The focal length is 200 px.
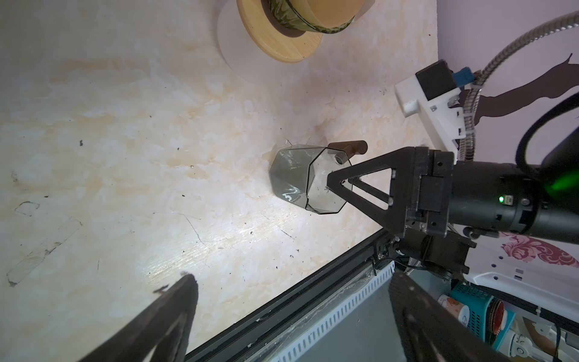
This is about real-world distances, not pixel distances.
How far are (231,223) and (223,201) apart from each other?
34 millimetres

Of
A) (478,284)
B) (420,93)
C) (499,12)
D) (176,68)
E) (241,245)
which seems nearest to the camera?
(420,93)

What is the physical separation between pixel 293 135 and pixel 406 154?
0.20 m

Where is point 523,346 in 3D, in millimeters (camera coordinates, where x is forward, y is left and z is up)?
(937, -1070, -756)

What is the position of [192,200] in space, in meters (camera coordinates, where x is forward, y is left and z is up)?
(0.262, 0.131, -0.034)

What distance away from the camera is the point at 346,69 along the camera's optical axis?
1.270 ft

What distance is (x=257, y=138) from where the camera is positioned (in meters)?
0.30

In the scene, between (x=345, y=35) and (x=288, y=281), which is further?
(x=345, y=35)

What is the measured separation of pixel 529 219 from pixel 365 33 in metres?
0.39

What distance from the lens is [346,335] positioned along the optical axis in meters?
0.44

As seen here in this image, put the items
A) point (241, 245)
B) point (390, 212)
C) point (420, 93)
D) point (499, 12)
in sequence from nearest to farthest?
1. point (390, 212)
2. point (420, 93)
3. point (241, 245)
4. point (499, 12)

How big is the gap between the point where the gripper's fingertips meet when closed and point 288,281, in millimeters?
288

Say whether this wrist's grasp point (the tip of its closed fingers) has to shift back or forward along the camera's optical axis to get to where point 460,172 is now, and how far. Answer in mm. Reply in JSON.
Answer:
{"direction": "forward", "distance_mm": 82}

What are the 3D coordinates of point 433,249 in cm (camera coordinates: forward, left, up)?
(41.8, -29.0, -15.0)

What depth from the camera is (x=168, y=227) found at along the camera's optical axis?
0.25 m

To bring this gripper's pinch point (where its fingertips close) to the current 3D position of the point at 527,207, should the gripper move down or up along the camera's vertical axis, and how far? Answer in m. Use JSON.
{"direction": "up", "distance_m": 0.026}

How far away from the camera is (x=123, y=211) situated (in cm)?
22.6

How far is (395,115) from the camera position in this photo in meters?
0.48

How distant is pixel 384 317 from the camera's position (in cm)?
51.2

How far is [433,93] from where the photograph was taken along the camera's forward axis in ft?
0.62

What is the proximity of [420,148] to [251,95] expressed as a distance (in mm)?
228

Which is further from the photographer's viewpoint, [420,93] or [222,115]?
[222,115]

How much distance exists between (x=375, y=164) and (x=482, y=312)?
0.79 metres

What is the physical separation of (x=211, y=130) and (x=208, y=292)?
8.24 inches

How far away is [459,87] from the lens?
188 millimetres

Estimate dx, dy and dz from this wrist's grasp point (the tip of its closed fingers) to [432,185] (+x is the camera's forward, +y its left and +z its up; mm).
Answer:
(67, -111, 41)

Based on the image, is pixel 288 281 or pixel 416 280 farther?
pixel 416 280
